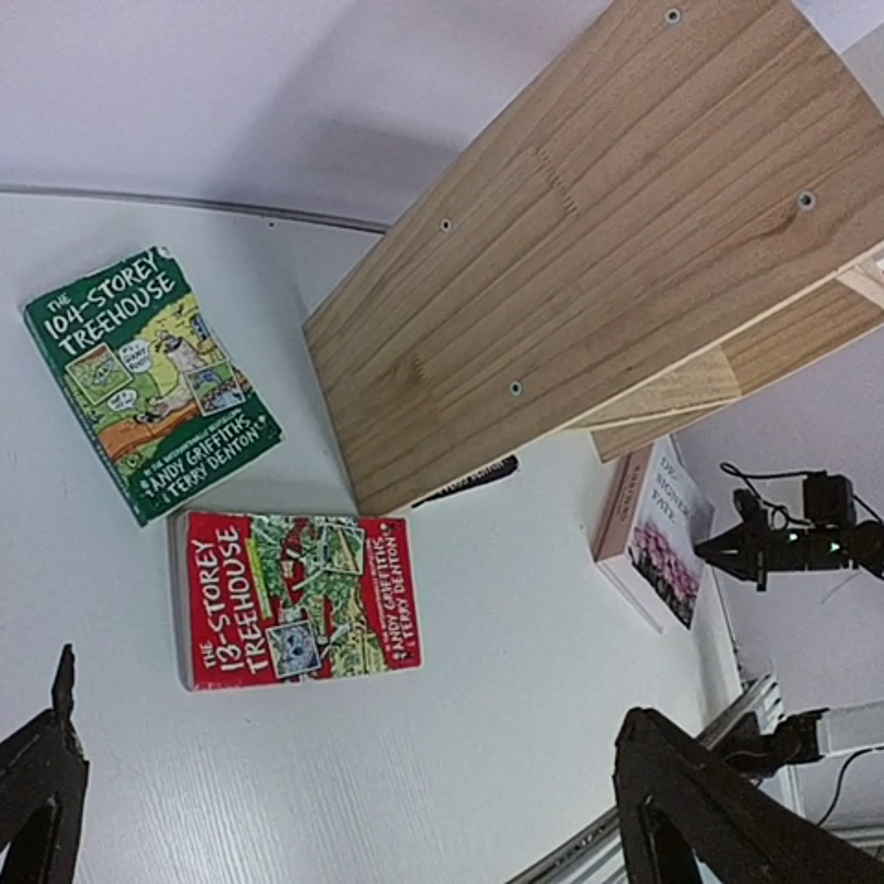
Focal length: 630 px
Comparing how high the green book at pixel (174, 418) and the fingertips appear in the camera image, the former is higher.
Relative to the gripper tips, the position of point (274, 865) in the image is lower.
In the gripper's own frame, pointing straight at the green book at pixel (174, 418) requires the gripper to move down.
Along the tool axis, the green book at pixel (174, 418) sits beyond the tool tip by 36.2 centimeters.
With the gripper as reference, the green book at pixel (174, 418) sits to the left.
